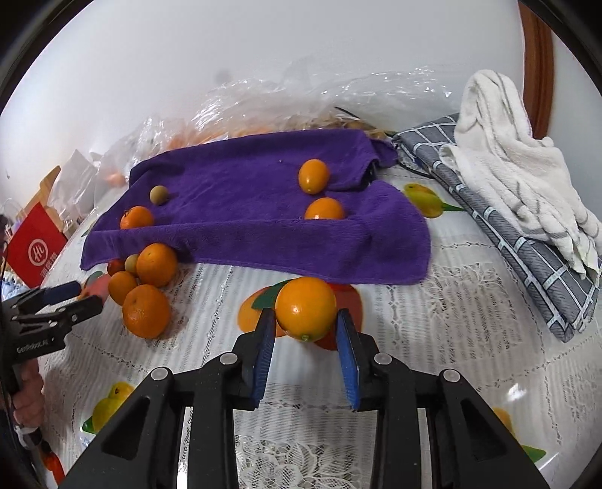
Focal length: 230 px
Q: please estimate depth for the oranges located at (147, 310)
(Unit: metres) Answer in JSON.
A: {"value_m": 0.13}
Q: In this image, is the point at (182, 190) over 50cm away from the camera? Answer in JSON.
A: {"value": false}
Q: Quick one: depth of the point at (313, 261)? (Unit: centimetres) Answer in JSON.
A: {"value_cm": 16}
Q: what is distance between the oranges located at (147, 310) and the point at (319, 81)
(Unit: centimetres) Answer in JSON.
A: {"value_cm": 36}
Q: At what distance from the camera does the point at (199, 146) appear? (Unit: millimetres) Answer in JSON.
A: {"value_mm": 317}
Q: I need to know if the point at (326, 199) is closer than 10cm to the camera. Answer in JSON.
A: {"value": false}
